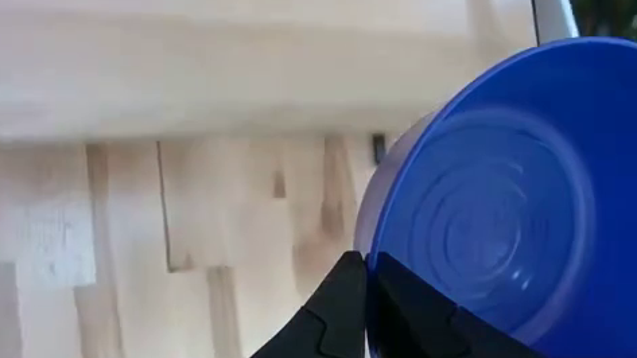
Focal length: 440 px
Q1. If I'm looking through this camera, how far away is the point at (442, 178) (inches)?
A1. 5.6 inches from the camera.

Q2. What is the direct line distance between the point at (274, 98) and the point at (442, 178) (inches)?
A2. I'd say 3.3 inches.

Q3. what is distance of the point at (496, 24) to the camera
I need it in inches.
A3. It's 9.2 inches away.

Q4. I'd like the distance from the camera to the point at (341, 242). I need it in inches.
A4. I'd say 13.5 inches.

Q5. For this photo, is the point at (550, 8) or the point at (388, 3) closer to the camera?
A5. Going with the point at (388, 3).

Q6. please estimate depth for the point at (210, 333)
I need it in inches.
A6. About 12.0 inches from the camera.

Q7. 13 inches — is the point at (274, 98) closer than that to the camera?
A7. Yes

Q8. Tell me the distance between the point at (496, 24) and the point at (210, 333). I need it in inches.
A8. Approximately 10.5 inches.

